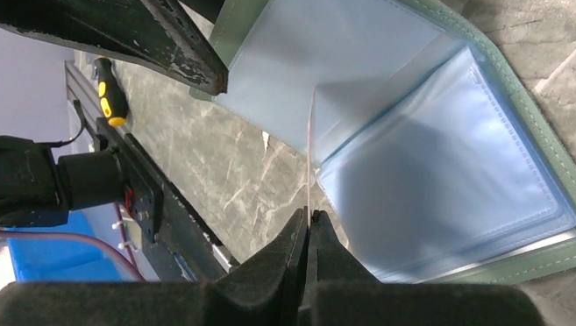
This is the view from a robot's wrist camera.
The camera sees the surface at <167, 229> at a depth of 40.6 centimetres.
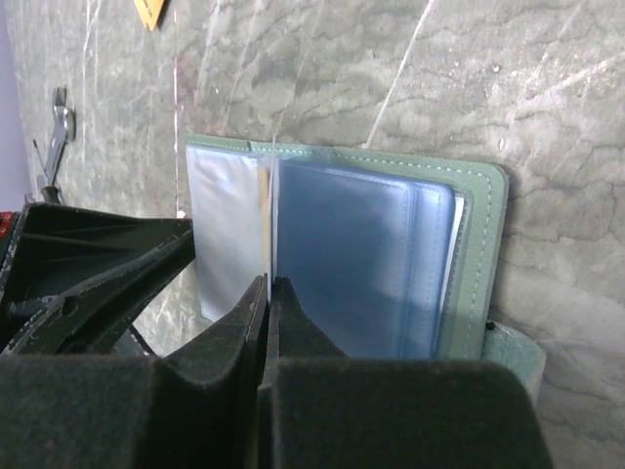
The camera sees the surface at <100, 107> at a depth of 32.1 centimetres.
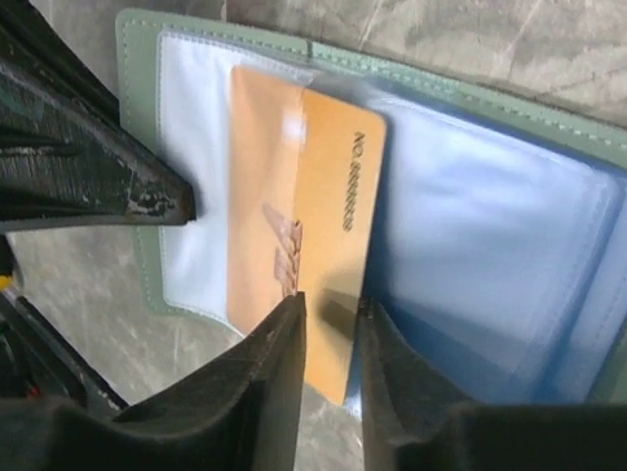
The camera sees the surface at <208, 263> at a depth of 18.7 centimetres.
